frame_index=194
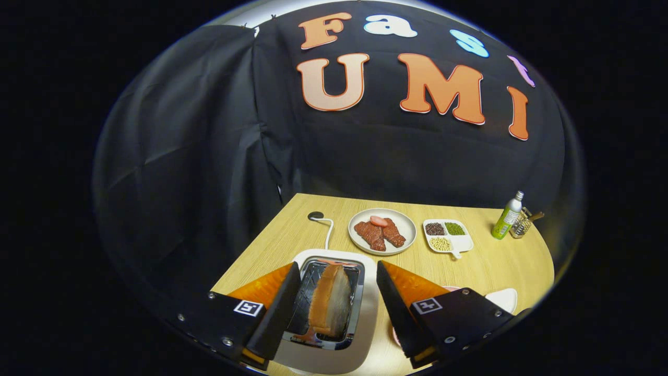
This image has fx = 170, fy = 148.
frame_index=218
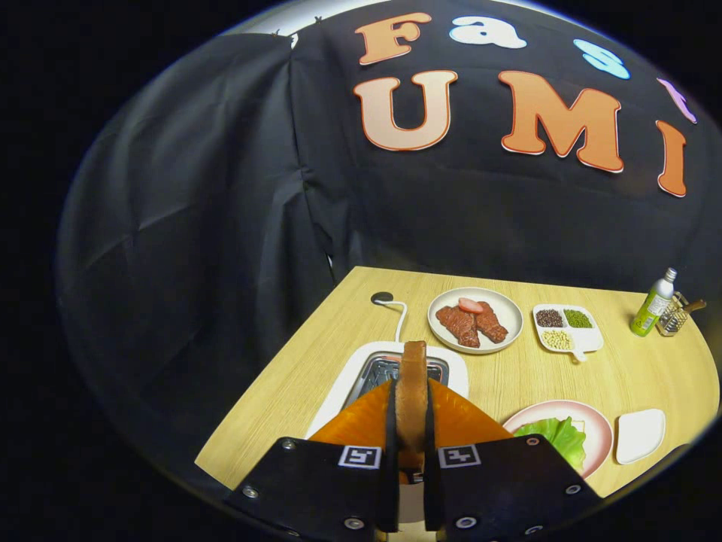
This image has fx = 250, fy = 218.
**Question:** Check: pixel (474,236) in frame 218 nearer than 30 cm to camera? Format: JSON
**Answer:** {"estimate": false}

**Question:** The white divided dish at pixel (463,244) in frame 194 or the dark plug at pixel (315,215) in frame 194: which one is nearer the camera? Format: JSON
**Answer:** {"estimate": "white divided dish"}

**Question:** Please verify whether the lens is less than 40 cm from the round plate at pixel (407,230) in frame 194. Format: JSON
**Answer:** {"estimate": false}

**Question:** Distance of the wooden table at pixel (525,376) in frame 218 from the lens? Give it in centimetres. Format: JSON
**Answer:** {"estimate_cm": 30.3}

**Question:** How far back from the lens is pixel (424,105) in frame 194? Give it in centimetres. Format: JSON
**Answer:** {"estimate_cm": 49.1}

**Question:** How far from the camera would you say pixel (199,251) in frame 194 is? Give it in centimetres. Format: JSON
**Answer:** {"estimate_cm": 54.2}

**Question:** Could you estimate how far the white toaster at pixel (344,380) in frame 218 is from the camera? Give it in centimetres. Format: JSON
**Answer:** {"estimate_cm": 20.9}

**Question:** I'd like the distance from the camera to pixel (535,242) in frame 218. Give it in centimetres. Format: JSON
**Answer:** {"estimate_cm": 57.0}

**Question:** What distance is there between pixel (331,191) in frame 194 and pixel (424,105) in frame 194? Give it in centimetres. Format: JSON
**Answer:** {"estimate_cm": 62.7}

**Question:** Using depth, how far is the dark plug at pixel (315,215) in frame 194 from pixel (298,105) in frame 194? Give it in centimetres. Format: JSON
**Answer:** {"estimate_cm": 56.0}

